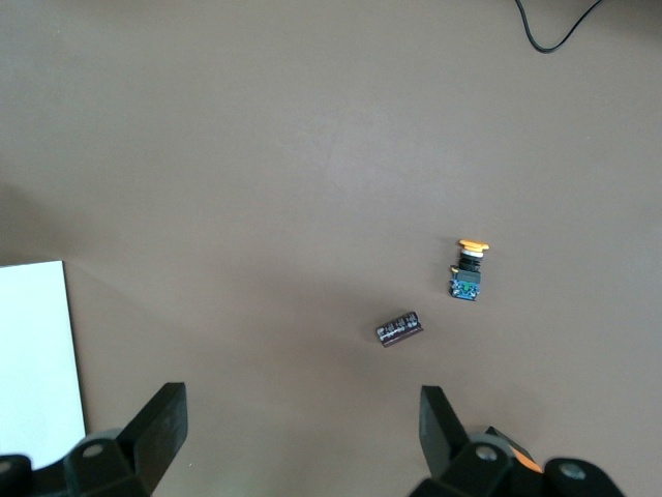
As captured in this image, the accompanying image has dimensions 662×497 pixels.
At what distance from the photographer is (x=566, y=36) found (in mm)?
528

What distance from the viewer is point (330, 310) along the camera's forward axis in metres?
0.59

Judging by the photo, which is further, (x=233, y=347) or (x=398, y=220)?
(x=233, y=347)

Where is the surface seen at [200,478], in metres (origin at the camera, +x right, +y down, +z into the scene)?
(-0.214, 0.367, 0.637)

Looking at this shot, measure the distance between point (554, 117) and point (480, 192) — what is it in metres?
0.14

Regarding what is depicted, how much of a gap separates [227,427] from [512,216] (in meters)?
0.53

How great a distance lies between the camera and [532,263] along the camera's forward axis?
56.1 centimetres

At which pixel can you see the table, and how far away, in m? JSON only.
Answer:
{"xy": [260, 154], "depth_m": 0.578}

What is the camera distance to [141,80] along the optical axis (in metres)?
0.58

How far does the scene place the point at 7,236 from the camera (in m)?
0.62

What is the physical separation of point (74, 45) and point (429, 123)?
53.1cm

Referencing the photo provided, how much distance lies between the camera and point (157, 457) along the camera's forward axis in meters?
0.13

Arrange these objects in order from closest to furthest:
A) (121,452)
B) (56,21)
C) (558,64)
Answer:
(121,452) → (558,64) → (56,21)

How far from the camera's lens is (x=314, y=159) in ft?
1.88

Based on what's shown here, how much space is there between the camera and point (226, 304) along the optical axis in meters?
0.60

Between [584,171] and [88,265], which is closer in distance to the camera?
[584,171]

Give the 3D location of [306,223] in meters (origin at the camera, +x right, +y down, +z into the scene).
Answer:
(-0.039, -0.039, 0.582)

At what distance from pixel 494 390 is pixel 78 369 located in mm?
648
